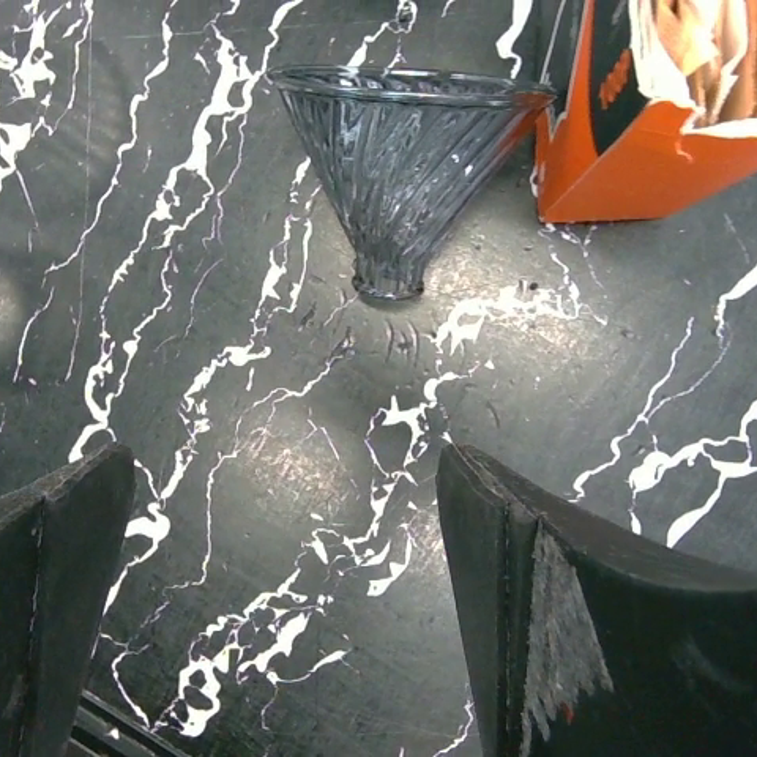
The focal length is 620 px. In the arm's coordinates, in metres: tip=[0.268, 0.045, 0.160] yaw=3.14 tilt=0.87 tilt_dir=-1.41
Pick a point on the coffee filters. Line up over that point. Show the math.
Coffee filters: pixel (715, 41)
Going straight down, the gripper lands at: (350, 411)
Gap right in the picture ≈ 0.105 m
Gap up in the picture ≈ 0.103 m
Picture right, in the arm's axes = (cos(yaw), sin(yaw)) = (cos(3.14), sin(3.14)) = (-1.000, 0.002)
Picture up, in the arm's axes = (-sin(yaw), cos(yaw)) = (-0.002, -1.000)
Move = gap right · picture right + gap up · picture up = 0.105 · (-1.000, 0.002) + 0.103 · (-0.002, -1.000) = (-0.105, -0.103) m
New position = tip + move = (0.268, 0.045) + (-0.105, -0.103) = (0.163, -0.058) m
Distance to move = √((-0.105)² + (-0.103)²) = 0.147 m
Already lined up (within 0.02 m)? 0.147 ≥ 0.02, so no
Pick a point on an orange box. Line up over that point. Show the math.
Orange box: pixel (633, 167)
Going straight down, the gripper lands at: (350, 411)
Gap right in the picture ≈ 0.096 m
Gap up in the picture ≈ 0.082 m
Picture right, in the arm's axes = (cos(yaw), sin(yaw)) = (cos(3.14), sin(3.14)) = (-1.000, 0.002)
Picture up, in the arm's axes = (-sin(yaw), cos(yaw)) = (-0.002, -1.000)
Move = gap right · picture right + gap up · picture up = 0.096 · (-1.000, 0.002) + 0.082 · (-0.002, -1.000) = (-0.096, -0.082) m
New position = tip + move = (0.268, 0.045) + (-0.096, -0.082) = (0.172, -0.037) m
Distance to move = √((-0.096)² + (-0.082)²) = 0.126 m
Already lined up (within 0.02 m)? 0.126 ≥ 0.02, so no
